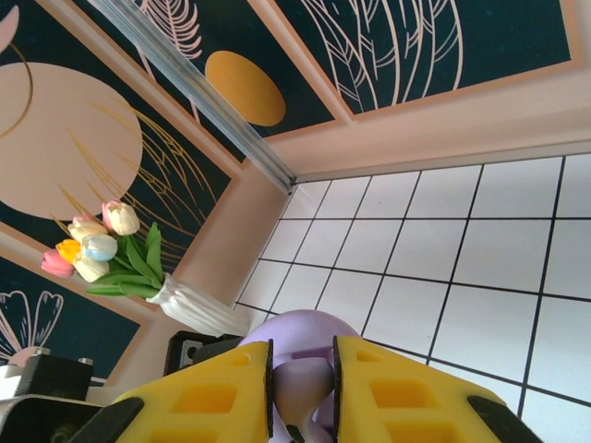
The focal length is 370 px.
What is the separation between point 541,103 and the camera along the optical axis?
46.5 cm

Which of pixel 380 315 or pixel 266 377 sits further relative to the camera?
pixel 380 315

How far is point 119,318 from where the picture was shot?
2.133 ft

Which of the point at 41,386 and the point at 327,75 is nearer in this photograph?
the point at 41,386

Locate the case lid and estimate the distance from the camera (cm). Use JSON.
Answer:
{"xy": [300, 327], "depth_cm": 10.5}

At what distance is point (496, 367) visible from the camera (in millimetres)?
380

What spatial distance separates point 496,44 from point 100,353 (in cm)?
75.1

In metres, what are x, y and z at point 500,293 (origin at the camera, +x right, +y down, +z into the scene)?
(0.239, 0.079, 0.420)

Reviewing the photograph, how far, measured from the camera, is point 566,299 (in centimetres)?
37.6

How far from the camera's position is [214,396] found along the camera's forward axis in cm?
7.1

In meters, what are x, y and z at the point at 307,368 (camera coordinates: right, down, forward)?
(0.003, 0.035, 0.090)

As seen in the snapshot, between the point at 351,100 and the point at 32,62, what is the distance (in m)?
0.508

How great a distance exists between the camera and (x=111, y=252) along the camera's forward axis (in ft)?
1.528

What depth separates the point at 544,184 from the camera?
18.26 inches

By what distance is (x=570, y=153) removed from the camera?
1.530ft

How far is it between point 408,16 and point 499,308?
1.202 feet

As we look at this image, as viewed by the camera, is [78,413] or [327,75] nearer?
[78,413]

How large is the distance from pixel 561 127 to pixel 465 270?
23.2 cm
